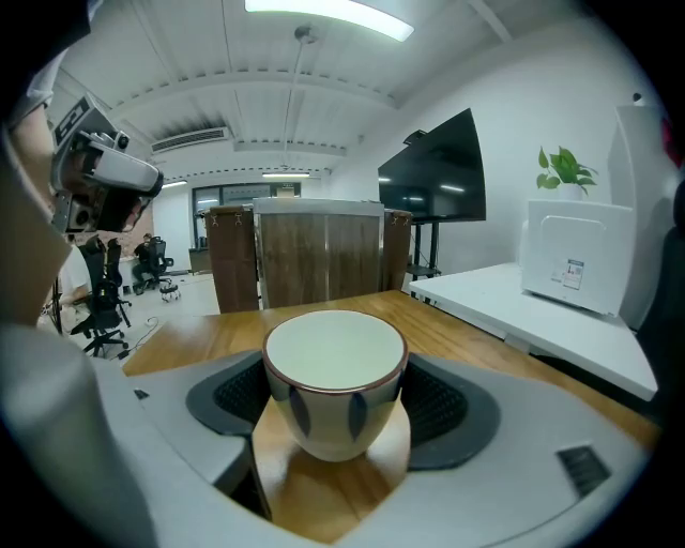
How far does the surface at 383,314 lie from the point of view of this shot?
0.322 m
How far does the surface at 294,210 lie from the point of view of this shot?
0.777 m
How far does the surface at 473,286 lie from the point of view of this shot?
0.404 m
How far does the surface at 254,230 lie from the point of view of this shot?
0.739 m
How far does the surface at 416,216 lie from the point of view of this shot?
1.232 m
